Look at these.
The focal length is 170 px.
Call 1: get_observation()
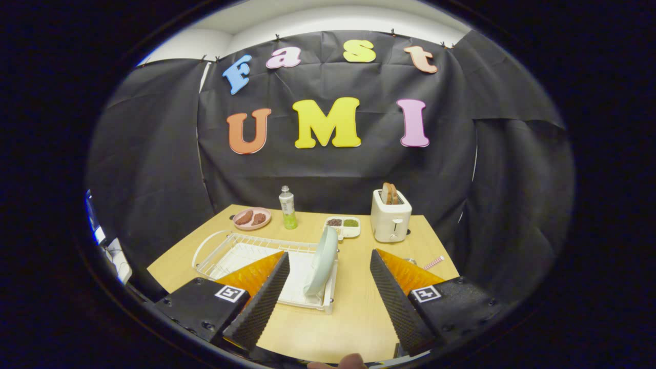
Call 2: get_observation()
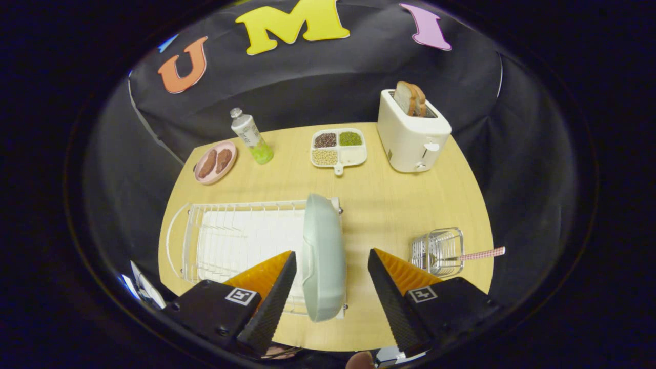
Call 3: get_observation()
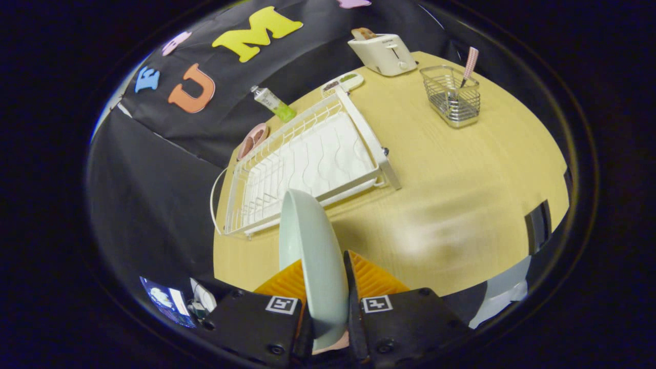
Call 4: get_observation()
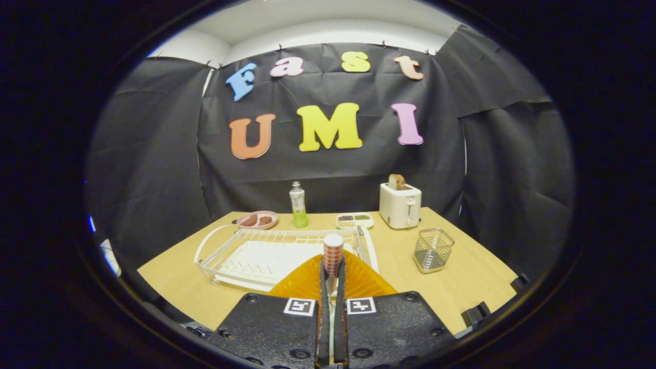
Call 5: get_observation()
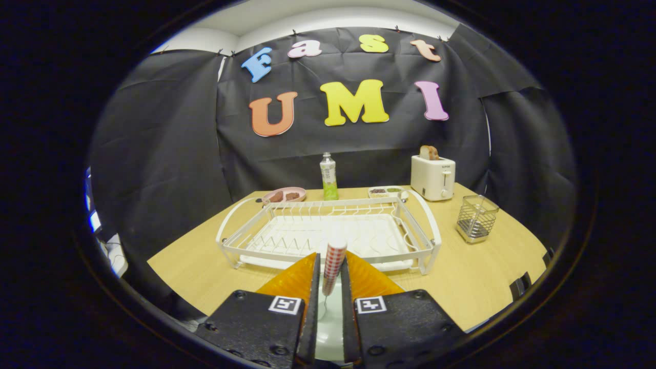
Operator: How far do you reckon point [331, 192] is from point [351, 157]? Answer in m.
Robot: 0.30
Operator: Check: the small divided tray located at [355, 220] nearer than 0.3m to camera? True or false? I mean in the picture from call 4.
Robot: False
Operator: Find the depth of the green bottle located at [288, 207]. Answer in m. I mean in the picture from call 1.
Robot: 0.68
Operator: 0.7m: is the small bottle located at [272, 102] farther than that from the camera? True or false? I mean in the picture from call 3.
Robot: False
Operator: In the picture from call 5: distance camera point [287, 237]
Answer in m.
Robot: 0.39
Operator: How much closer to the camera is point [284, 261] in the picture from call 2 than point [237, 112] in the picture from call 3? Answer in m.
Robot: 0.54
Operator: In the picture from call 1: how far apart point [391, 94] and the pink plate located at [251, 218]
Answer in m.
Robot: 1.03
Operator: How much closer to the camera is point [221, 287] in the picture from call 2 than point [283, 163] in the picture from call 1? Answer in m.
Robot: 0.81
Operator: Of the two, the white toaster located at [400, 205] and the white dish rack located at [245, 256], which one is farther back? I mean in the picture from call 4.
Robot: white toaster
